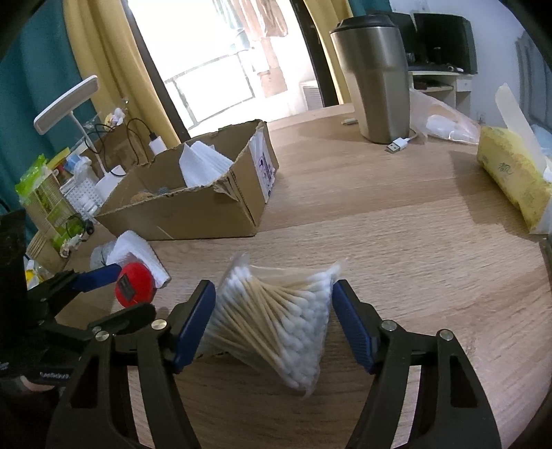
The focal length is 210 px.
Operator: Which of these is closer to the viewer: pixel (422, 143) or pixel (201, 125)?
Robot: pixel (422, 143)
Operator: Pixel (100, 301) is how far from pixel (186, 258)? Round it.
Robot: 16 cm
Operator: Which is the closer of the two, pixel (130, 336) or pixel (242, 407)?
Robot: pixel (130, 336)
Operator: Depth reading at pixel (186, 258)? Round it.
Robot: 20 cm
Operator: Calculate the distance from pixel (442, 153) to pixel (201, 125). Round it.
Robot: 231 cm
Operator: At what distance from the camera does pixel (100, 301) appear? Round it.
Robot: 20 cm
Operator: Straight-line distance, pixel (130, 336) to pixel (242, 407)? Round it.
Robot: 8 cm
